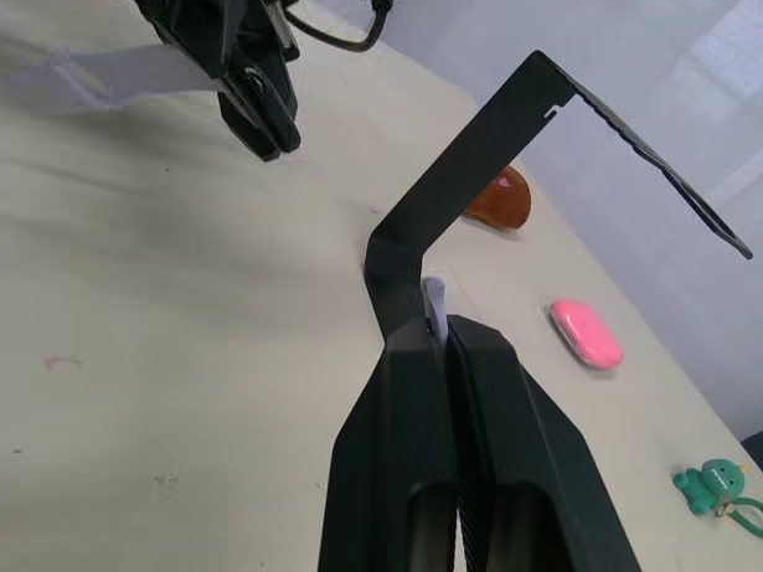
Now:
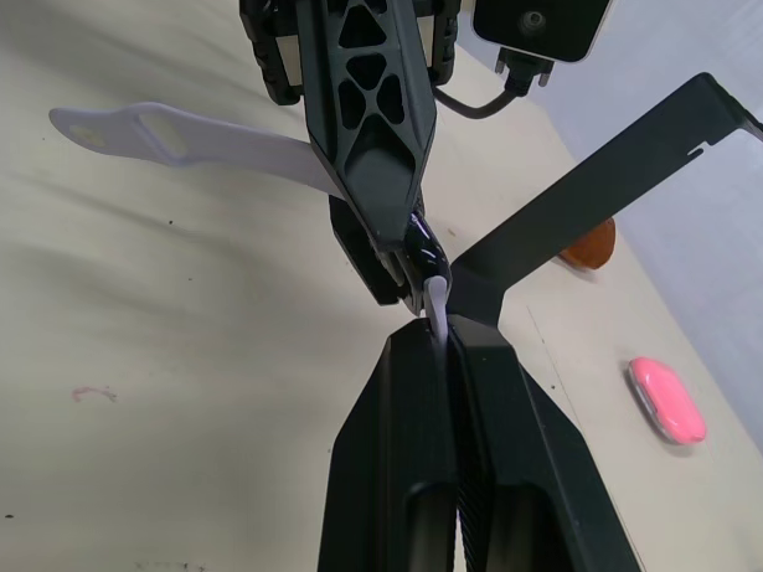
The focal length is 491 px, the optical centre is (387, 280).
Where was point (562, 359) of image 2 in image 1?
[486, 308]
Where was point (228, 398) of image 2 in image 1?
[180, 360]
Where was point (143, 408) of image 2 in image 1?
[108, 373]
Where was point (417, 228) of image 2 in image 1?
moved
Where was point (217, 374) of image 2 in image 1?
[168, 342]
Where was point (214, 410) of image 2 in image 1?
[168, 369]
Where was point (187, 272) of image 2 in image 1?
[132, 264]
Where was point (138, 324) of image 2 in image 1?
[94, 308]
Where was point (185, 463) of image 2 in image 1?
[149, 411]
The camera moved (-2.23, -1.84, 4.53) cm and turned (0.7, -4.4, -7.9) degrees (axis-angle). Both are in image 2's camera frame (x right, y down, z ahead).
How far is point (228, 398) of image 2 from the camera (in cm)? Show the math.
In image 1: (180, 360)
Lens distortion: small
Without the rotation = (180, 360) rotated by (-0.7, 4.4, 7.9) degrees = (214, 338)
Parallax in y = 338 - 398 = -60 px
Pixels from centre = 338 - 280 = 58 px
Depth = (focal length · move down - pixels from centre · move ahead) / parallax = (491 · (-1.84) - 58 · 4.53) / (-60) = (-903.44 - 262.74) / (-60) = -1166.18 / (-60) = 19.4 cm
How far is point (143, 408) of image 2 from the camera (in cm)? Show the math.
In image 1: (108, 373)
Lens distortion: small
Without the rotation = (108, 373) rotated by (-0.7, 4.4, 7.9) degrees = (145, 340)
Parallax in y = 340 - 408 = -68 px
Pixels from centre = 340 - 280 = 60 px
Depth = (focal length · move down - pixels from centre · move ahead) / parallax = (491 · (-1.84) - 60 · 4.53) / (-68) = (-903.44 - 271.8) / (-68) = -1175.24 / (-68) = 17.3 cm
